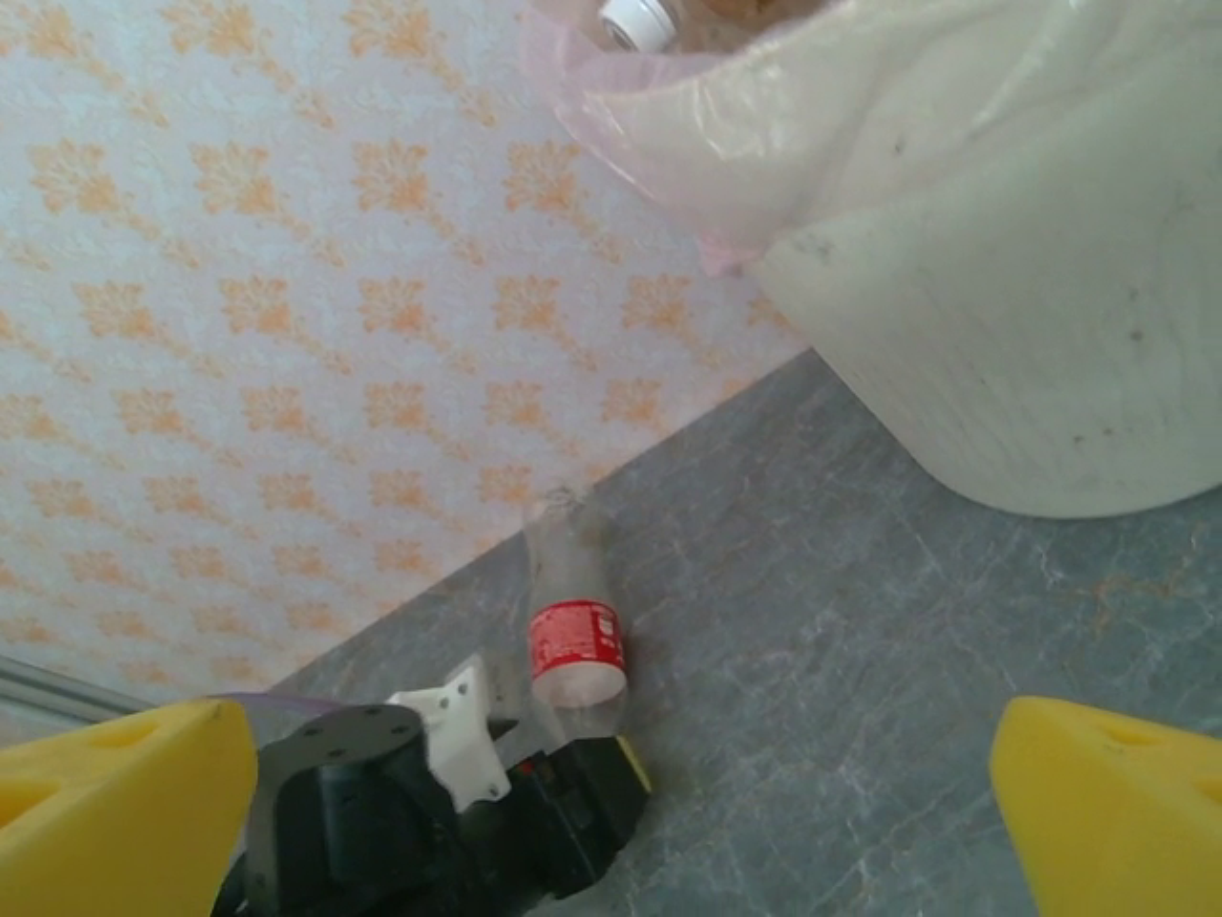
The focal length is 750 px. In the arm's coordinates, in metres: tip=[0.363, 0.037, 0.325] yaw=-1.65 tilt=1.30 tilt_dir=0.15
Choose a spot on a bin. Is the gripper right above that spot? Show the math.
Bin: pixel (1032, 287)
Going straight down, the gripper lands: below the image
Gap right in the image: about 0.075 m
Gap up in the image: about 0.167 m
Image right, in the arm's axes = (cos(yaw), sin(yaw)) = (cos(-1.65), sin(-1.65)) = (-0.079, -0.997)
Image up, in the arm's axes = (-sin(yaw), cos(yaw)) = (0.997, -0.079)
Move = gap right * image right + gap up * image up = 0.075 * (-0.079, -0.997) + 0.167 * (0.997, -0.079) = (0.161, -0.088) m
Goal = tip + move = (0.363, 0.037) + (0.161, -0.088) = (0.524, -0.051) m
Length of the move = sqrt(0.161^2 + (-0.088)^2) = 0.183 m
Lined up (within 0.02 m)? 0.183 >= 0.02, so no
